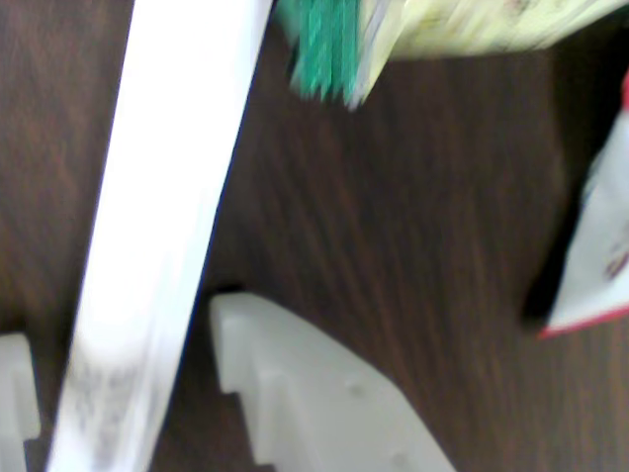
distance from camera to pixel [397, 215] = 12.9 centimeters
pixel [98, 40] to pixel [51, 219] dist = 5.0 centimeters
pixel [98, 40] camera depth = 8.9 centimeters
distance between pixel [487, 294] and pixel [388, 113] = 8.8 centimeters
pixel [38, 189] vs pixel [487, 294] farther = pixel [487, 294]
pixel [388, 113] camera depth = 12.0 centimeters
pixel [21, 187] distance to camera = 8.9 centimeters
